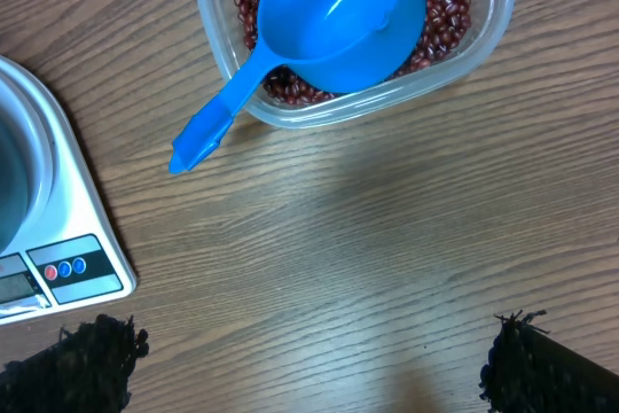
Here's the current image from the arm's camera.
Query: Relative to the gripper, where exactly is the bowl @ <221, 22>: left/right, above/below, ahead/behind? (in cm)
Result: Left 5.4 centimetres, up 7.8 centimetres, forward 15.7 centimetres.
Query: Tell me the sideways offset of the scale @ <61, 270> relative to the end effector. (in cm)
Result: Left 21.6 centimetres.
Query: Project the fingertip-to-scale @ <61, 270> vector onto the approach axis: how long is it? (in cm)
Result: 18.6 centimetres.
